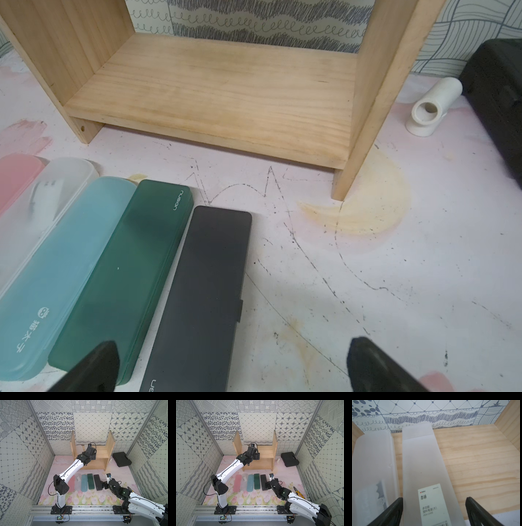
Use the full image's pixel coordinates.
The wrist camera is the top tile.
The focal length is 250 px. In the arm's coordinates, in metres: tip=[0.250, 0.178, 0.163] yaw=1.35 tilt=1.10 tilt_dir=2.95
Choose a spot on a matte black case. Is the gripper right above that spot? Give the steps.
Matte black case: at (202, 293)
Where the gripper would land: (240, 381)
Gap right in the picture ≈ -0.034 m
Gap up in the picture ≈ 0.064 m
Picture right, in the arm's axes = (cos(yaw), sin(yaw)) = (cos(1.35), sin(1.35)) = (0.219, 0.976)
Picture up, in the arm's axes = (-sin(yaw), cos(yaw)) = (-0.976, 0.219)
Move = gap right × picture right + gap up × picture up = -0.034 × (0.219, 0.976) + 0.064 × (-0.976, 0.219) = (-0.070, -0.019) m
New position = tip + move = (0.250, 0.178) + (-0.070, -0.019) = (0.180, 0.159) m
Distance to move = √((-0.070)² + (-0.019)²) = 0.073 m
Lined up (within 0.02 m)? 0.073 ≥ 0.02, so no
